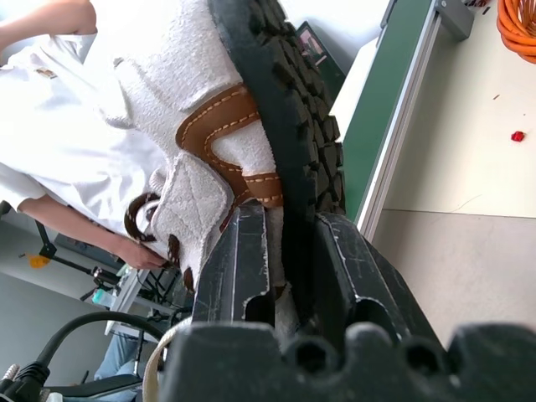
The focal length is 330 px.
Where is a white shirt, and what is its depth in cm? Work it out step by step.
Position in the image: (60, 152)
Edges: (82, 36), (82, 213)
Size in the image = 213 − 36 = 177 px
Real size ≈ 43.4 cm
Distance = focal length × real size ÷ size in the image = 330 × 43.4 ÷ 177 = 80.9 cm
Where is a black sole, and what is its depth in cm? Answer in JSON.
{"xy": [300, 169], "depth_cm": 8.7}
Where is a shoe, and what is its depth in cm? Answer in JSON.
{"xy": [219, 83], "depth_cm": 7.9}
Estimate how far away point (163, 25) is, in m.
0.08
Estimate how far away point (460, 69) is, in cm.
40.1
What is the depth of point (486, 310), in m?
0.24
